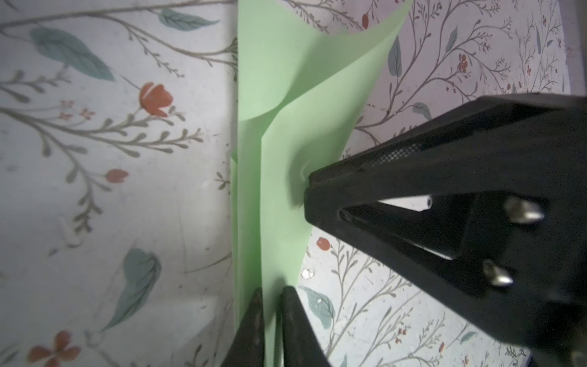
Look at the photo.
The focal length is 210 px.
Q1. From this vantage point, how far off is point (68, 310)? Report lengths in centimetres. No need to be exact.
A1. 7

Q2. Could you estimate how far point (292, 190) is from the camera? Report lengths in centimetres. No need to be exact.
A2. 10

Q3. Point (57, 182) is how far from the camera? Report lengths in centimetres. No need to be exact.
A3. 7

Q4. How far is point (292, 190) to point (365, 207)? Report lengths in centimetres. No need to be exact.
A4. 3

